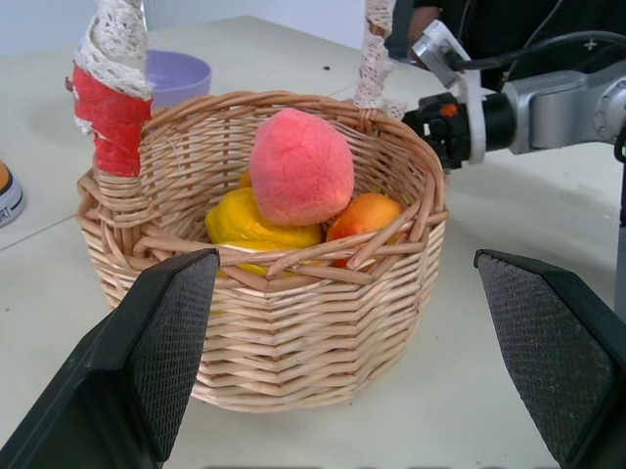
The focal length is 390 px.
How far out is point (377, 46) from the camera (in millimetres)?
242

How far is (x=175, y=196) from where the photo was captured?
0.277 m

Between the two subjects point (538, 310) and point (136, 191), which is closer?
point (538, 310)

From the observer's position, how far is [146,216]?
0.490 feet

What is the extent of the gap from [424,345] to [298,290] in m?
0.132

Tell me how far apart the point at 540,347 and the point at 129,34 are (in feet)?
0.452

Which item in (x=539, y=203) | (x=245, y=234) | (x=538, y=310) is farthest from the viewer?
(x=539, y=203)

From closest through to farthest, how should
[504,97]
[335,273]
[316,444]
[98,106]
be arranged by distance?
[98,106] < [335,273] < [316,444] < [504,97]

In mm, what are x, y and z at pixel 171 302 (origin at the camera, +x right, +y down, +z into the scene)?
(-27, 13, 73)

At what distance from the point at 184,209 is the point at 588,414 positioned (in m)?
0.267

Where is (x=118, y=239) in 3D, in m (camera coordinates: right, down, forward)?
(-0.075, 0.001, 0.149)

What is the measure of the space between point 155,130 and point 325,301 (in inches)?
6.81

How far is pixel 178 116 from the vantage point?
0.259m

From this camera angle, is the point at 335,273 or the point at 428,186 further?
the point at 428,186

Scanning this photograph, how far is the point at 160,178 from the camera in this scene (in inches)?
10.40

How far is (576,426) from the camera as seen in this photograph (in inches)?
2.55

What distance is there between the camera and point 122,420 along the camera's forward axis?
6.0 centimetres

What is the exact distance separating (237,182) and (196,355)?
23.8 cm

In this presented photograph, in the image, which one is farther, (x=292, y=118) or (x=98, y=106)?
(x=292, y=118)

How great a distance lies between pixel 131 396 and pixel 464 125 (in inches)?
11.82

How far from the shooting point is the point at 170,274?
7.7 cm

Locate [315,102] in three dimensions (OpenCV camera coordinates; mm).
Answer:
(2, -98, 281)

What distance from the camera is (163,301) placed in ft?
0.230
